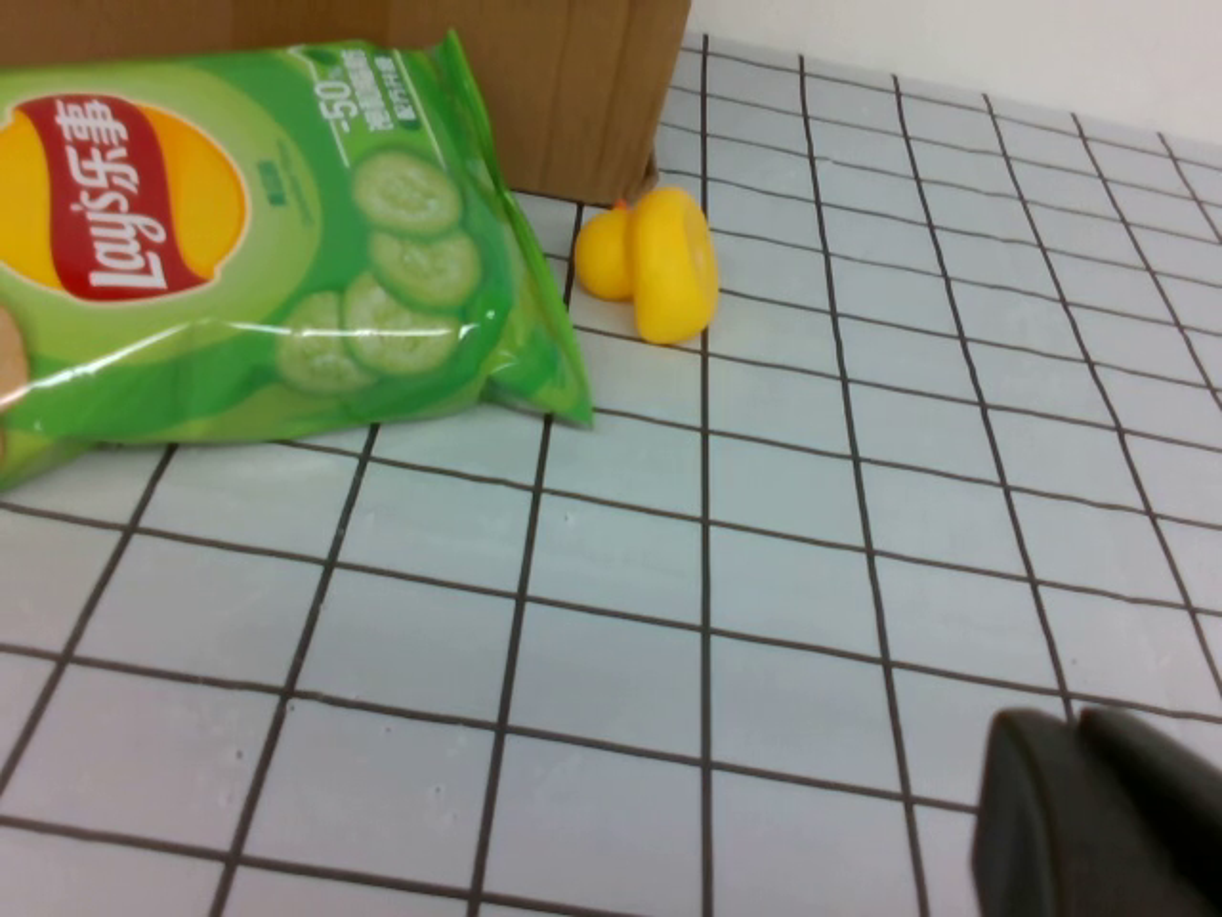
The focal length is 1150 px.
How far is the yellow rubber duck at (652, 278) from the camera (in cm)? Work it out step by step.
True span ≈ 5.1 cm
Opposite edges: (623, 202), (677, 341)
Span in pixels = √((677 - 623)² + (341 - 202)²) = 149 px
Depth = focal length · true span / span in pixels = 1150 · 5.1 / 149 = 39.4 cm
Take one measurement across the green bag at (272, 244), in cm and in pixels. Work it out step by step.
True span ≈ 11.1 cm
Opposite edges: (252, 53), (294, 437)
Span in pixels = √((294 - 252)² + (437 - 53)²) = 386 px
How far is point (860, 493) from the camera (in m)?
0.350
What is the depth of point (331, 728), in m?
0.256
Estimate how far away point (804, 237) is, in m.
0.454
